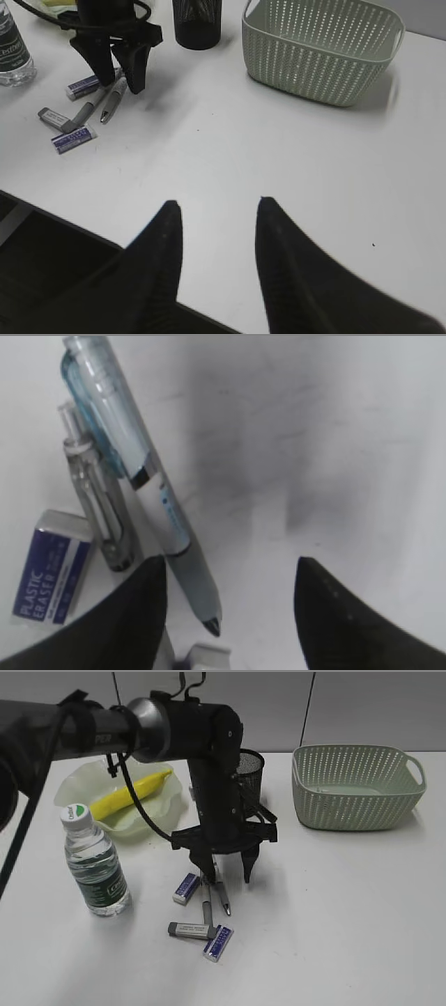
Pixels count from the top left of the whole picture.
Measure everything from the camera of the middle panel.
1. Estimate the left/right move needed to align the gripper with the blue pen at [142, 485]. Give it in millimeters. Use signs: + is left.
+33
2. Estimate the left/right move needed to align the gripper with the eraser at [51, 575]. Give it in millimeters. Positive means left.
+72
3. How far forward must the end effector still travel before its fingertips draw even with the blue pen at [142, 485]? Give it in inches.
0.9
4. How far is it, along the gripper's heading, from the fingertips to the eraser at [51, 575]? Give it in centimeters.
1.8
